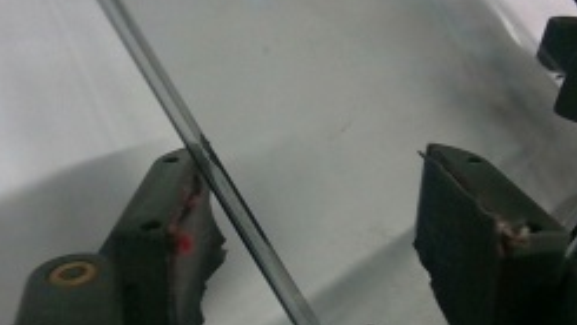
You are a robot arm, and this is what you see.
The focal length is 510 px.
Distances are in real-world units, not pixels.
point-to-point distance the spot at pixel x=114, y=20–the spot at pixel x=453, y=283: 0.085 m
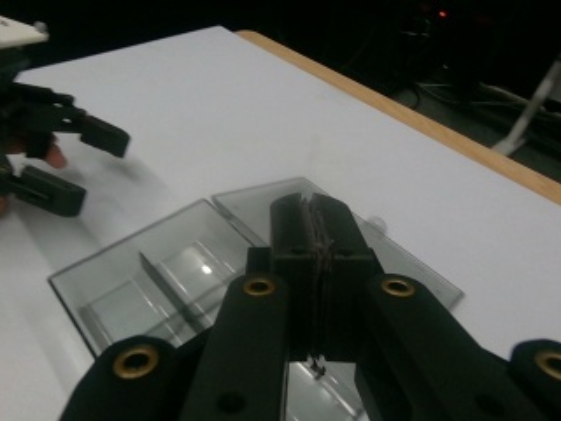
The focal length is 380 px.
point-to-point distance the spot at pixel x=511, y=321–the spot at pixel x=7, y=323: 0.373 m
